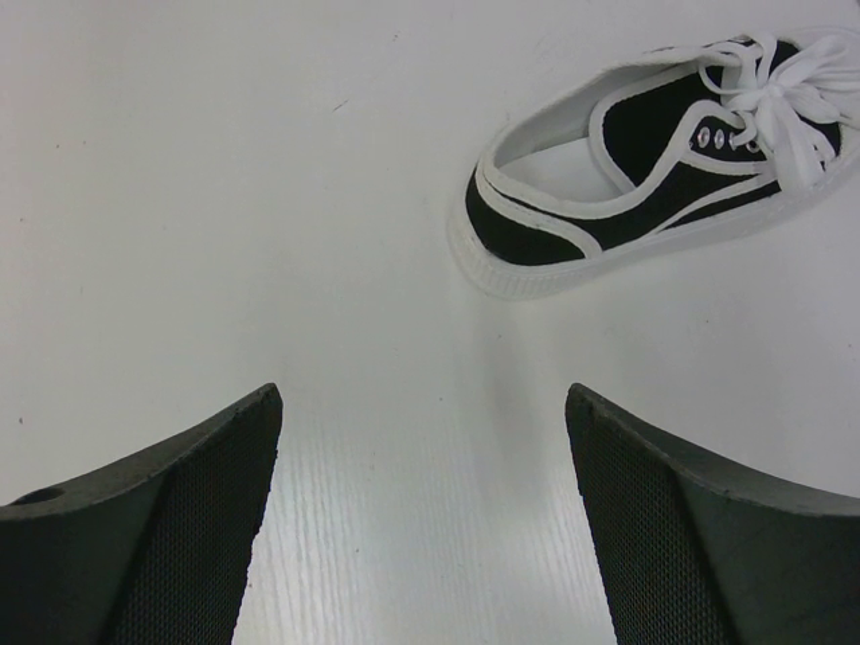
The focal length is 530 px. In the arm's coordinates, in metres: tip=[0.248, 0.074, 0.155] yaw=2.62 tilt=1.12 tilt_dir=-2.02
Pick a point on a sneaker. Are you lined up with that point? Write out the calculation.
Sneaker: pixel (688, 147)
Going straight down, the gripper lands at: (457, 426)
Error right in the picture ≈ 0.108 m
Error up in the picture ≈ 0.113 m
Picture right, in the arm's axes = (cos(yaw), sin(yaw)) = (cos(2.62), sin(2.62)) = (-0.867, 0.498)
Picture up, in the arm's axes = (-sin(yaw), cos(yaw)) = (-0.498, -0.867)
Move = error right × picture right + error up × picture up = 0.108 × (-0.867, 0.498) + 0.113 × (-0.498, -0.867) = (-0.150, -0.044) m
Goal = tip + move = (0.248, 0.074) + (-0.150, -0.044) = (0.098, 0.030) m
Length of the move = √((-0.150)² + (-0.044)²) = 0.156 m
Lined up (within 0.02 m)? 0.156 ≥ 0.02, so no
